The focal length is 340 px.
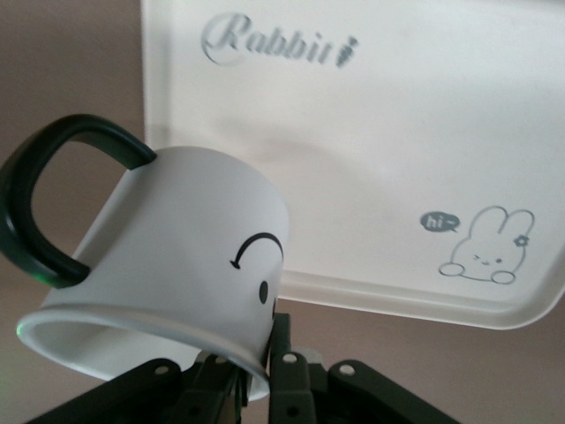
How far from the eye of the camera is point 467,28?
0.609 ft

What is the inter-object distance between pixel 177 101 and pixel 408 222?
0.173 metres

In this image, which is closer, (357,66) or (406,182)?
(357,66)

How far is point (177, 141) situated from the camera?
0.726ft

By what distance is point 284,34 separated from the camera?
0.625 ft

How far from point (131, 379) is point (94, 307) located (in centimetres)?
2.7

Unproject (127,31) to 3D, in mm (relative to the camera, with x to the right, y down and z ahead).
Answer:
(-91, -106, 195)

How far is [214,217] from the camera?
12.5 centimetres

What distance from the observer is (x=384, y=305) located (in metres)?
0.269

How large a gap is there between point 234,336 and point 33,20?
0.704 ft

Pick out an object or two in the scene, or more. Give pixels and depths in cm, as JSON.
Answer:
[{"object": "cream tray", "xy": [371, 132], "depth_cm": 21.4}, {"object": "white smiley cup", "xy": [177, 247], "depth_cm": 11.2}]

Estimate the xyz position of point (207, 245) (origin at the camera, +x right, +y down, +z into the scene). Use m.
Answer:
(-0.027, 0.010, 0.117)

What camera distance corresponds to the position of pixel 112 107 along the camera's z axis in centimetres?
21.5

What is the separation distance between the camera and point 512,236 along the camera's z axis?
0.243 metres

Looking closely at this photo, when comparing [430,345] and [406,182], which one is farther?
[430,345]

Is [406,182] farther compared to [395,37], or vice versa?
[406,182]

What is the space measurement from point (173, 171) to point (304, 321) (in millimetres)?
200

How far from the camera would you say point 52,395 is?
355 millimetres
